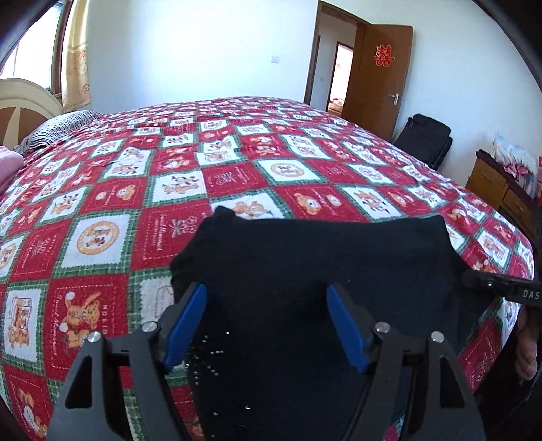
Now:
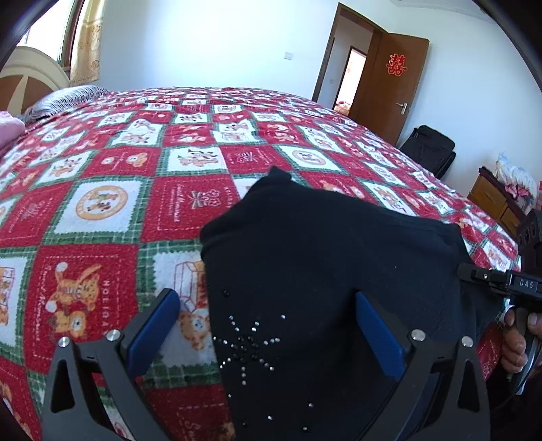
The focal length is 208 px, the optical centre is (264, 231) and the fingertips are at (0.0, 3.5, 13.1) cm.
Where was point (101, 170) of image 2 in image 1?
[95, 206]
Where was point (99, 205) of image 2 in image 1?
[95, 240]
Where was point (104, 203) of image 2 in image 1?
[100, 238]
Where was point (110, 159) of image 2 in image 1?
[103, 194]
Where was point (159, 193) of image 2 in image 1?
[145, 224]
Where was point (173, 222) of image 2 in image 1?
[156, 251]
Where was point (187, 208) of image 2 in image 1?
[168, 237]
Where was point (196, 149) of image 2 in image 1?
[180, 174]
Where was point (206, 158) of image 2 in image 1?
[188, 184]
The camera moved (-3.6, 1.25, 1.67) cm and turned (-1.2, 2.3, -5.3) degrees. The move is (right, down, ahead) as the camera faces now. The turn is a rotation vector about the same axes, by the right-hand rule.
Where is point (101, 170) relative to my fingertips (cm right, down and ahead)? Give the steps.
In image 1: (95, 206)
Lens distortion: too large to triangulate
Depth by eye ≈ 17.5 cm
Right of the camera ≈ -18.6 cm
Down from the camera ≈ -7.0 cm
From the fingertips = (right, down, depth) − fingertips = (-18.6, -7.0, 17.5) − (0.0, 3.5, 13.1) = (-18.6, -10.5, 4.4) cm
Is that point where the fingertips would close? no
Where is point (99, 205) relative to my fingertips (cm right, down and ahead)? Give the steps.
In image 1: (95, 240)
Lens distortion: too large to triangulate
Depth by eye ≈ 13.8 cm
Right of the camera ≈ -14.4 cm
Down from the camera ≈ -2.3 cm
From the fingertips = (right, down, depth) − fingertips = (-14.4, -2.3, 13.8) − (0.0, 3.5, 13.1) = (-14.4, -5.8, 0.7) cm
Is that point where the fingertips would close? no
